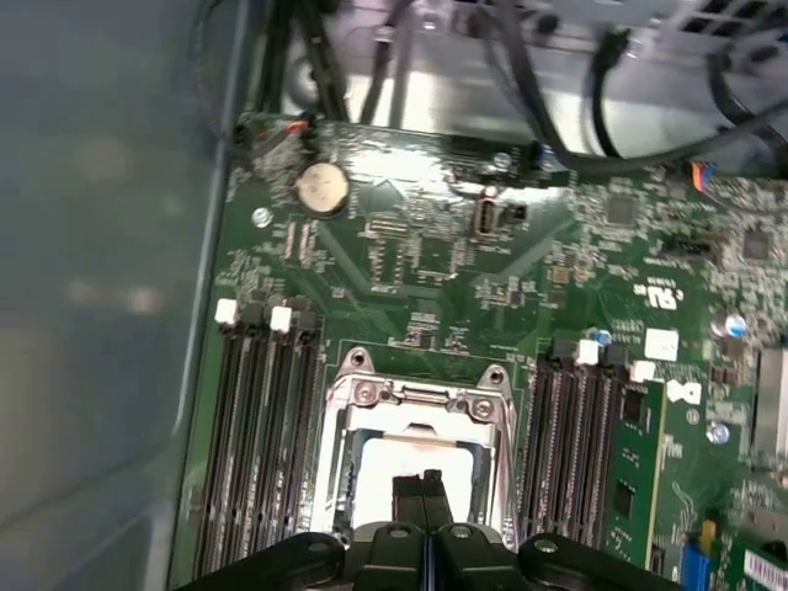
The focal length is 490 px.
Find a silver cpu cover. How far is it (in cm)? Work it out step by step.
Position in the image: (389, 425)
Edge pixels: (320, 439), (512, 460)
Apparent size = √((512 - 320)² + (460 - 439)²) = 193 px
Physical size ≈ 7.6 cm
Depth = focal length × physical size / apparent size = 490 × 7.6 / 193 = 19.3 cm
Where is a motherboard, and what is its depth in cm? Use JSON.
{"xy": [477, 313], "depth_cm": 19.8}
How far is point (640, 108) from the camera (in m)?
0.218
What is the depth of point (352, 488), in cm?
18.9
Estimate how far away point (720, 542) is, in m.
0.179
